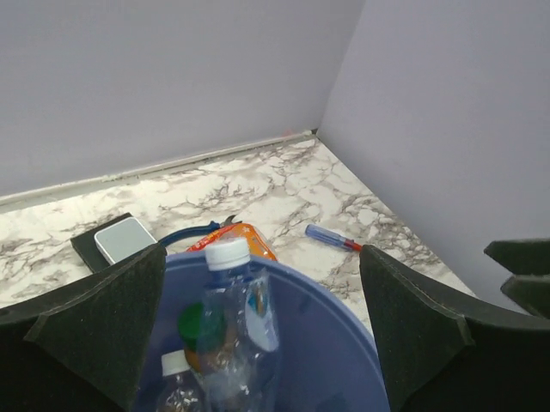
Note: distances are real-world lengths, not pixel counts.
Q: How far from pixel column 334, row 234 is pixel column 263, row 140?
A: I'd say 33.1 cm.
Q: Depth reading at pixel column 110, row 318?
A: Approximately 9.9 cm.
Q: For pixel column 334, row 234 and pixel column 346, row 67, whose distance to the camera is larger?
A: Pixel column 346, row 67, it's more distant.
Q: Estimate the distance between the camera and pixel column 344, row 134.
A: I'd estimate 88.7 cm.
